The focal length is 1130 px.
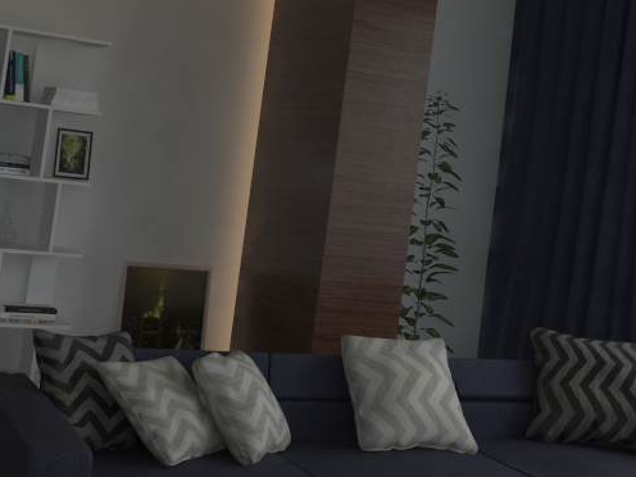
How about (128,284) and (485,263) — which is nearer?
(128,284)

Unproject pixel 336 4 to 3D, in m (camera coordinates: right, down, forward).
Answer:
(0.09, -1.16, 5.55)

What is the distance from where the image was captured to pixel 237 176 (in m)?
6.46

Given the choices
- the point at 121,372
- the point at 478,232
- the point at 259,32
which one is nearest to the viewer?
the point at 121,372

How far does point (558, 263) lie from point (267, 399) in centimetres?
280

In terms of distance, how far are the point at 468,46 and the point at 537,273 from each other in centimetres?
146

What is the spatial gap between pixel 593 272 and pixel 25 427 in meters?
3.60

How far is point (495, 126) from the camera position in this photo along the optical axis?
7.00 metres

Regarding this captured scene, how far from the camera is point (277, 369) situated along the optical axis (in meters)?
4.35

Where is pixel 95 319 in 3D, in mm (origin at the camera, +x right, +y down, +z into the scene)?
(-1171, 420, 6221)

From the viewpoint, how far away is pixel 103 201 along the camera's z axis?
6163 millimetres

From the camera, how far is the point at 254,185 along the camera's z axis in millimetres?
6315

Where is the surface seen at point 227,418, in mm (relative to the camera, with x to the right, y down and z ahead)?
(-294, 588, 3884)

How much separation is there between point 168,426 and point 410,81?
2422mm

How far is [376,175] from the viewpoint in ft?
18.1

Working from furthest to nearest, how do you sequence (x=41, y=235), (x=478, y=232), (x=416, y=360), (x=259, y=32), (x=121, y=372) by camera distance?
(x=478, y=232)
(x=259, y=32)
(x=41, y=235)
(x=416, y=360)
(x=121, y=372)

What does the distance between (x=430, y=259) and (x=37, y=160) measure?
2178mm

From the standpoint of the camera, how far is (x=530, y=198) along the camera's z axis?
6.67 m

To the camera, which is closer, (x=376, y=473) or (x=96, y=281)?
(x=376, y=473)

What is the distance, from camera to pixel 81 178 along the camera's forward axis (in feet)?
19.8

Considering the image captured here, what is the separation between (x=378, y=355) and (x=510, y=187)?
2.77 meters

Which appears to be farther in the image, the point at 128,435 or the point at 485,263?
the point at 485,263

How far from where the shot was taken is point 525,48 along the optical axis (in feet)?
22.3
